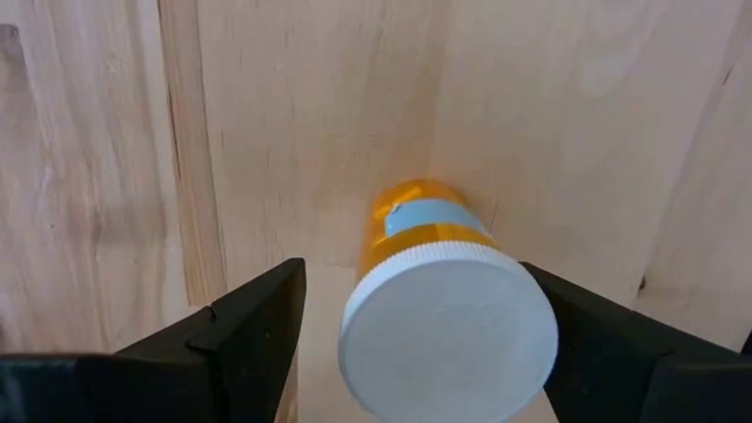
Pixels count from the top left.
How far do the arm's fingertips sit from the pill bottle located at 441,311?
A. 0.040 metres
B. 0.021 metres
A
